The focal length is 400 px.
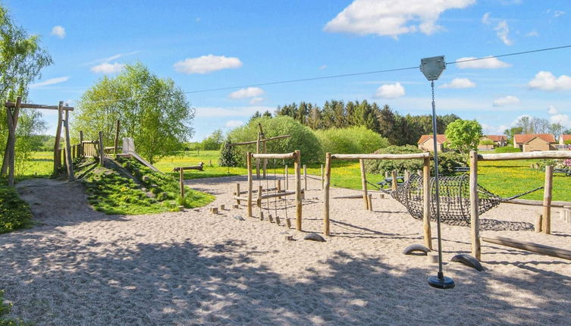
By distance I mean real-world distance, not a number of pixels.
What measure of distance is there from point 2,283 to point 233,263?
12.5ft

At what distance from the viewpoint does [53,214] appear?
485 inches

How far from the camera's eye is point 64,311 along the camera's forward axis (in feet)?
17.9

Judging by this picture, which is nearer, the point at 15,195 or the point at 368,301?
the point at 368,301

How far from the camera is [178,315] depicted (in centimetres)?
535

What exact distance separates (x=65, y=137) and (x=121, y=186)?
352cm

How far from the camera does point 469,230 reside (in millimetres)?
10430

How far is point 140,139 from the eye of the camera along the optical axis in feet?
84.9

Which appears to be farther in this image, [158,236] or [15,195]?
[15,195]

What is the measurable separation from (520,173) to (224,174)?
2198cm

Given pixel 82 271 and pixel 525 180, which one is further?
pixel 525 180

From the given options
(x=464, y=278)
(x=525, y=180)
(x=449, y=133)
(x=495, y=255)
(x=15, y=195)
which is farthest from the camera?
(x=449, y=133)

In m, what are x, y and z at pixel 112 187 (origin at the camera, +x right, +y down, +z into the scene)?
(-6.78, 0.97, 15.52)

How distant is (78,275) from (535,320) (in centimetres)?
711

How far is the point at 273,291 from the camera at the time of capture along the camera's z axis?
20.3 ft

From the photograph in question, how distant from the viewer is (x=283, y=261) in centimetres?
777

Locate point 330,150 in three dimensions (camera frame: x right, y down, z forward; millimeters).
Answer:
(5715, -1598, 50500)

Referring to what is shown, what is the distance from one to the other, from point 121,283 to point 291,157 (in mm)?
5832

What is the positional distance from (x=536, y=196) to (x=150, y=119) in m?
21.9

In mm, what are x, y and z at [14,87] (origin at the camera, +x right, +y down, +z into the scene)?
(-13121, -3647, 19109)

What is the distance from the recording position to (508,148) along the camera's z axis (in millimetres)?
73250

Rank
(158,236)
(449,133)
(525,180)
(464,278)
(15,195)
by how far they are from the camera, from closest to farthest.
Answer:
(464,278), (158,236), (15,195), (525,180), (449,133)

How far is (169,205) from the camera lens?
13.9 m
